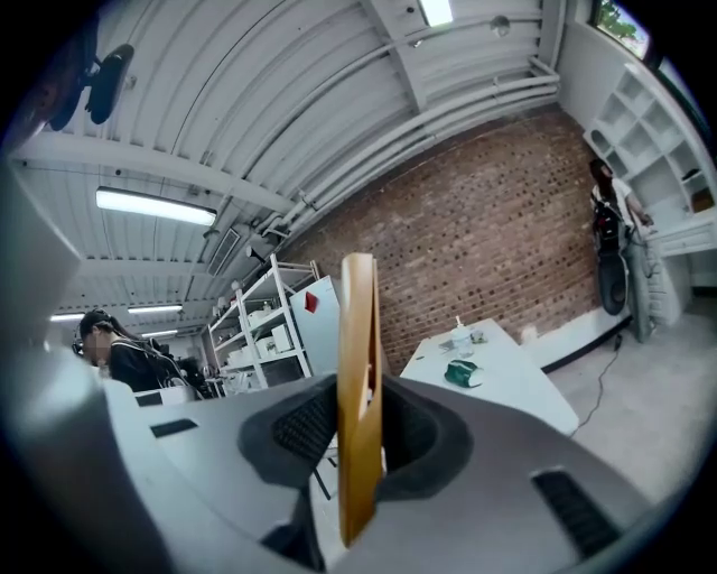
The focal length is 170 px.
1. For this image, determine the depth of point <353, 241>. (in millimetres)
about 2012 millimetres
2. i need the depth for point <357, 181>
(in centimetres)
about 173.9 centimetres
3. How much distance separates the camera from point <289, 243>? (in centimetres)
about 257.9 centimetres
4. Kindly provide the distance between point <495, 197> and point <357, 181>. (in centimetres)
about 146.3 centimetres
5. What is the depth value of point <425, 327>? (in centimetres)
about 162.8 centimetres
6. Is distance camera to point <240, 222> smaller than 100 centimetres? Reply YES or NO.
NO
